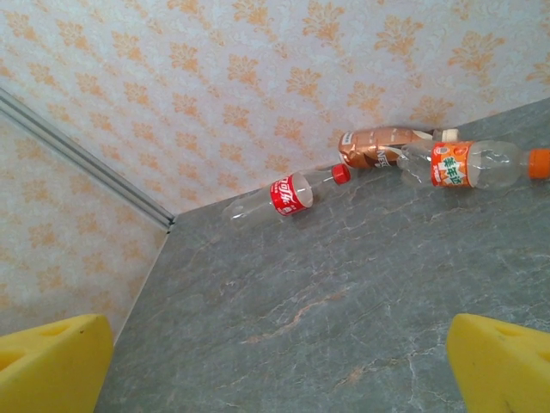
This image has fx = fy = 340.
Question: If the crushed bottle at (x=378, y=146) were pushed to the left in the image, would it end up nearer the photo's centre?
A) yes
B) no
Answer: A

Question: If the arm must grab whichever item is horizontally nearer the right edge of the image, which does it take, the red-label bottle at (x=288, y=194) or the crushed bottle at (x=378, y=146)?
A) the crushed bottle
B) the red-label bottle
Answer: A

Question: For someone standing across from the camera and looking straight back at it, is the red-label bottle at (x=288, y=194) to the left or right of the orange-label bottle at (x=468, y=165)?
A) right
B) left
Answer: A

